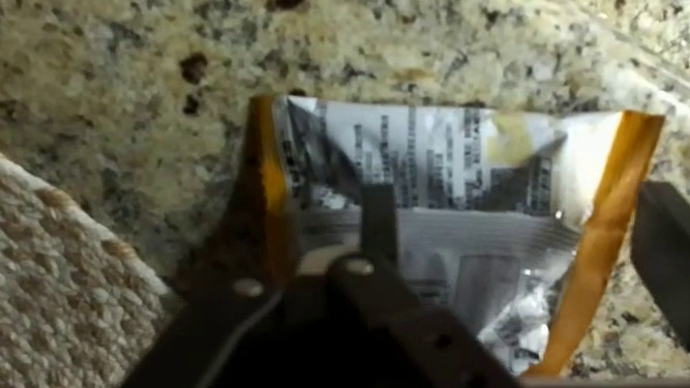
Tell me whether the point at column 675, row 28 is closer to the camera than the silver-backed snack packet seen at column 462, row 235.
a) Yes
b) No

b)

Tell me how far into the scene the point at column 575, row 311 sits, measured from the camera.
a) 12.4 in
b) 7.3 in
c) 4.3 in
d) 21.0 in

b)

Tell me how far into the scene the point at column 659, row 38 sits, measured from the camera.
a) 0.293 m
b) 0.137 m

a)

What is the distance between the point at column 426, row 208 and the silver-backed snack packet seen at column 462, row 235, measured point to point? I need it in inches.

0.5 in.

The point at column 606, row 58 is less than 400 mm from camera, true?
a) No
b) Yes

b)

